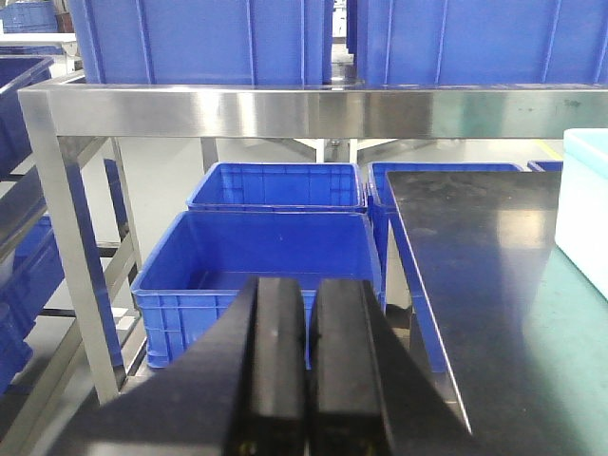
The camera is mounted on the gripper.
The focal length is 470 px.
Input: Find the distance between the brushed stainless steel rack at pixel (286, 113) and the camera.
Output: 0.57 m
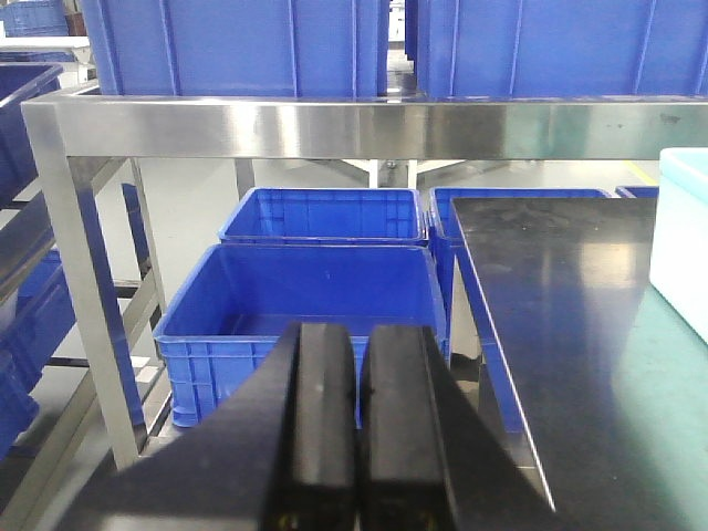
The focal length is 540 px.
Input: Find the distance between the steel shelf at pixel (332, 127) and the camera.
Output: 0.57 m
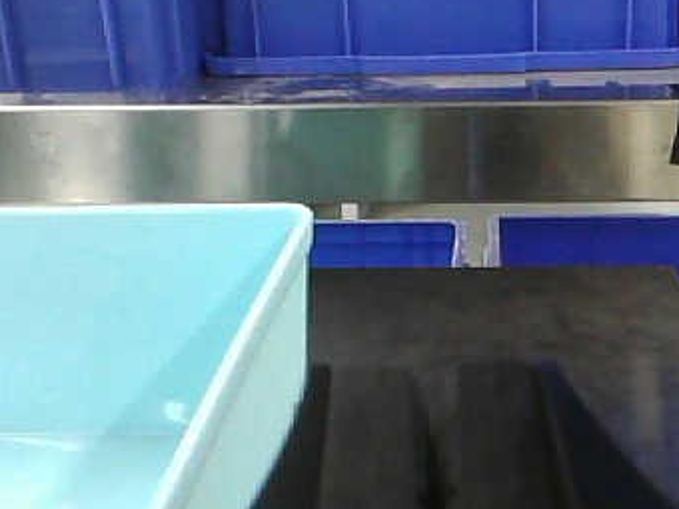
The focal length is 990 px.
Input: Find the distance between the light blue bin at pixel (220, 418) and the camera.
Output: 0.27 m
